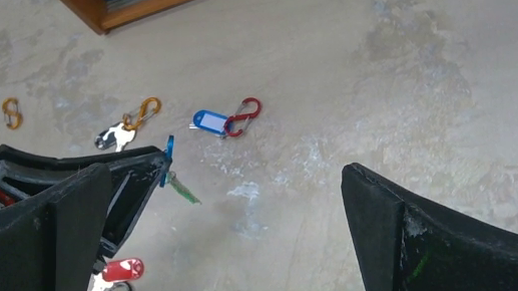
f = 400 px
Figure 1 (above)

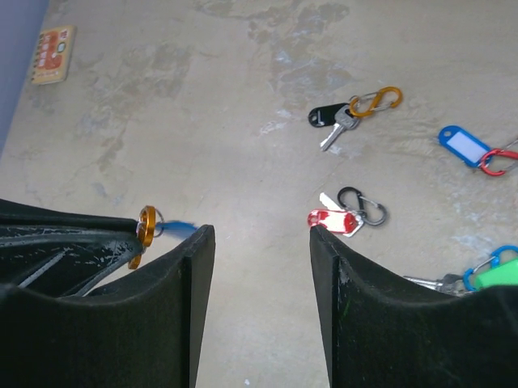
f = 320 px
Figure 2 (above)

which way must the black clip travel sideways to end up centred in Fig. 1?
Right
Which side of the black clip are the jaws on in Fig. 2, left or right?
Left
